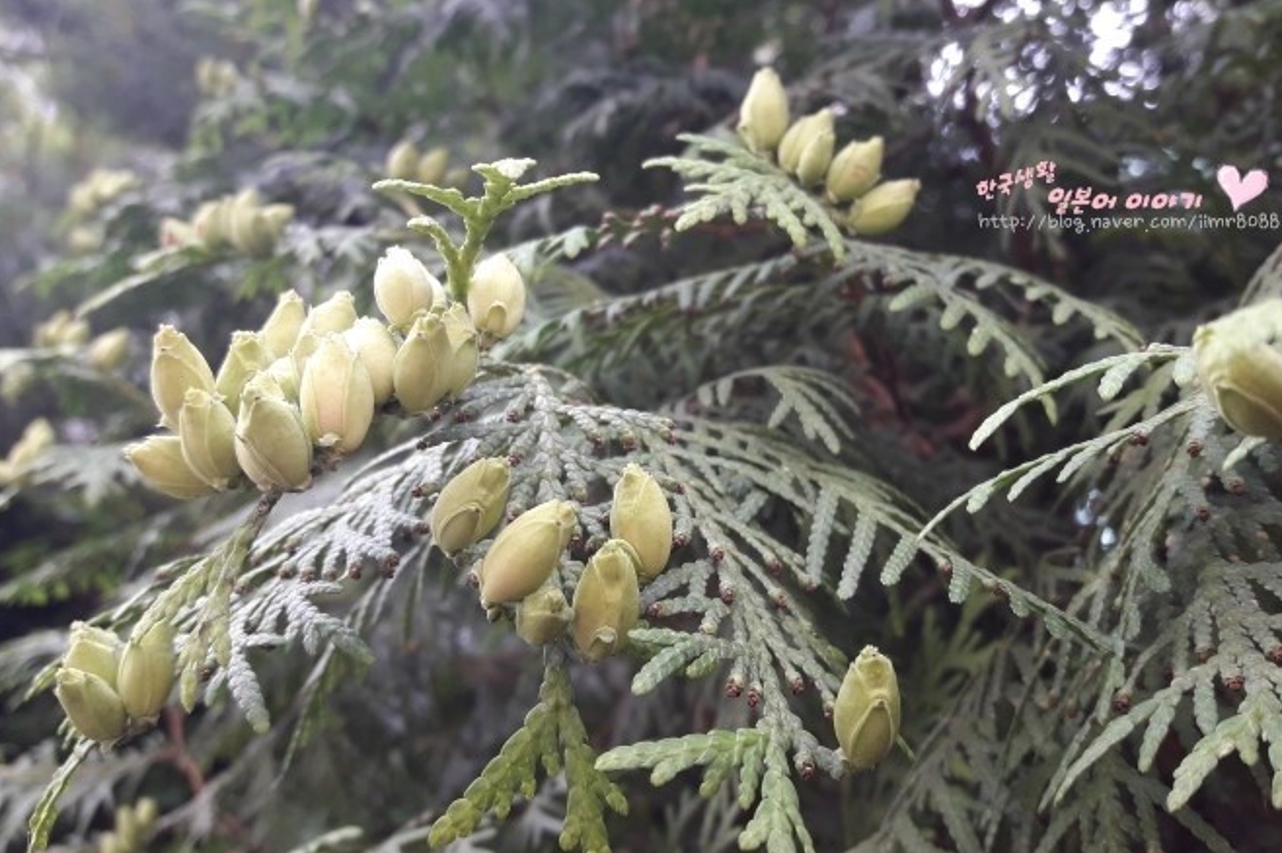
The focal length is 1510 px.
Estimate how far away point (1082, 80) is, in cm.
20.9
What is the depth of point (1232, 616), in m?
0.150
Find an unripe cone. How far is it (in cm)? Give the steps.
Pixel: (867, 709)
Endpoints: (862, 768), (873, 647)
Size in pixels = sqrt((873 - 862)^2 + (768 - 647)^2) = 121 px
Real size: about 1.1 cm
Distance from the camera = focal length * real size / size in pixels = 1510 * 1.1 / 121 = 13.7 cm
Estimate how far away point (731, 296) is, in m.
0.195
